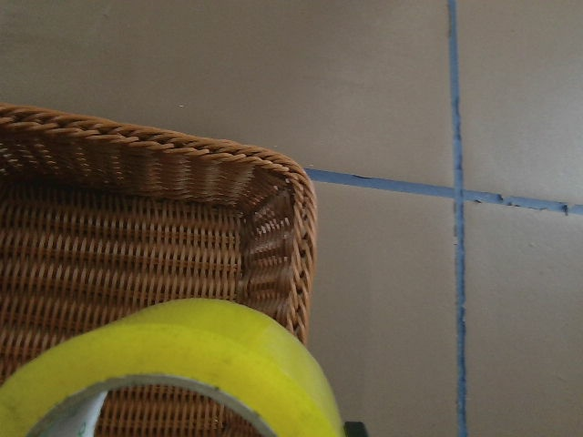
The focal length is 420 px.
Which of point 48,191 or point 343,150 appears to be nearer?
point 48,191

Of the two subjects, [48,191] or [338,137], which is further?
[338,137]

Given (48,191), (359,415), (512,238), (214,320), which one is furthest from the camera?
(512,238)

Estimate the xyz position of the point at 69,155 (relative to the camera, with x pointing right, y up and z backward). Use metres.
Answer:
(-0.148, 0.044, -0.282)

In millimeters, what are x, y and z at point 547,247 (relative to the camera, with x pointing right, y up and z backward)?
(251, -26, -416)

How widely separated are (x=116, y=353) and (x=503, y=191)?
40.2cm

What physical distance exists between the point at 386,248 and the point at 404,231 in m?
0.023

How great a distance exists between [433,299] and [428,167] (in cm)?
12.2

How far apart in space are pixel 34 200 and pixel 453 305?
1.148ft

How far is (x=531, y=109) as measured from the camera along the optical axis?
43.7 cm

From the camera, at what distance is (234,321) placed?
12.1cm

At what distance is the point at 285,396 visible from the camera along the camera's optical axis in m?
0.105

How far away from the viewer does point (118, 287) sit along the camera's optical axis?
1.012ft

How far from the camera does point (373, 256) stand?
369 mm

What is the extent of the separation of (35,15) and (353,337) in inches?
14.29

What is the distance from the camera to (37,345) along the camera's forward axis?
28.8 cm

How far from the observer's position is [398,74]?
0.404m

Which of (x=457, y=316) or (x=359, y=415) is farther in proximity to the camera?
(x=457, y=316)

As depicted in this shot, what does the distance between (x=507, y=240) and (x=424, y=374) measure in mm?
152

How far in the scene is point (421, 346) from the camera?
36.7 cm

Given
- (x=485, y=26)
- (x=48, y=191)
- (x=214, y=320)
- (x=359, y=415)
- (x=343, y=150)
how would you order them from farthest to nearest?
(x=485, y=26), (x=343, y=150), (x=359, y=415), (x=48, y=191), (x=214, y=320)

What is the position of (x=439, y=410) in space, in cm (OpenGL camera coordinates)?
(12.6, -16.2, -36.2)

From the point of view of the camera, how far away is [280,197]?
29.8 cm
